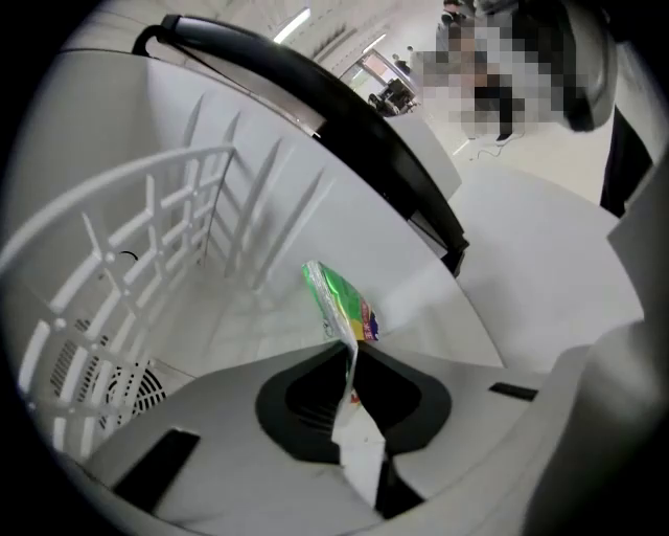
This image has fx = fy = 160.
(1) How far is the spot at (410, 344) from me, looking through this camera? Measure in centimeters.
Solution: 16.6
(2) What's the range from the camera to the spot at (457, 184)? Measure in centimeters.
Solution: 18.4
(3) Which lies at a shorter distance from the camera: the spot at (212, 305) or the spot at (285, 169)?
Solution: spot at (285, 169)
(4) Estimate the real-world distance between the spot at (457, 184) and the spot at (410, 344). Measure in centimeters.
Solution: 22.5
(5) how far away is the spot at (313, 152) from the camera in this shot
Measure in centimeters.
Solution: 10.6
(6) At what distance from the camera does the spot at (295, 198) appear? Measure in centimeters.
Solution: 12.6
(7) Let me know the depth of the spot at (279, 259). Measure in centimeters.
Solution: 16.7
